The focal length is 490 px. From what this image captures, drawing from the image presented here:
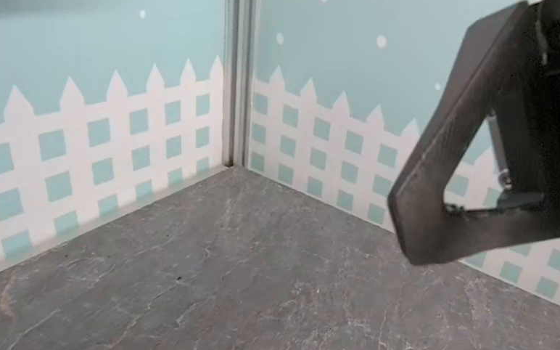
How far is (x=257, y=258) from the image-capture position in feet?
2.130

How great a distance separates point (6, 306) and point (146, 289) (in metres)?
0.121

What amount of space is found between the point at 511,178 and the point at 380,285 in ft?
1.648

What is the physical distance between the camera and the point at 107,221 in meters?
0.754

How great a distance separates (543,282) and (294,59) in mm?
507

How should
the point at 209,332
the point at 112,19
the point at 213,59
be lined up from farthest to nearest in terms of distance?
the point at 213,59, the point at 112,19, the point at 209,332

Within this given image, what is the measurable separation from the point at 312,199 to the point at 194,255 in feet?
0.754

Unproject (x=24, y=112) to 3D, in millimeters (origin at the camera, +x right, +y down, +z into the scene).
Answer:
(-260, -54, 626)

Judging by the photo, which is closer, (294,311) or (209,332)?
(209,332)

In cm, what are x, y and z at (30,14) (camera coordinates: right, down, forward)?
(-23.9, -14.4, 60.7)

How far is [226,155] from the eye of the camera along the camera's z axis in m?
0.916

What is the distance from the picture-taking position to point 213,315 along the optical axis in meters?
0.550

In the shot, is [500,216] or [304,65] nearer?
[500,216]

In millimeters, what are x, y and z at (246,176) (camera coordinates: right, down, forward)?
(-46, 6, 845)

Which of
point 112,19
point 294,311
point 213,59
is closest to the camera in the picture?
point 294,311

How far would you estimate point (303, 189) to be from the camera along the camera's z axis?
878mm

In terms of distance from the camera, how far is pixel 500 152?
5.65 inches

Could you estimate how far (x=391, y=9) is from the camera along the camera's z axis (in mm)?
698

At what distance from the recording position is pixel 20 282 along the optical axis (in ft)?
1.900

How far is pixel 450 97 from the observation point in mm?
114

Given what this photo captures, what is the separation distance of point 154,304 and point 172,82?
0.333 meters

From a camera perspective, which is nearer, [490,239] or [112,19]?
[490,239]

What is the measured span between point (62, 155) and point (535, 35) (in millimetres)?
632
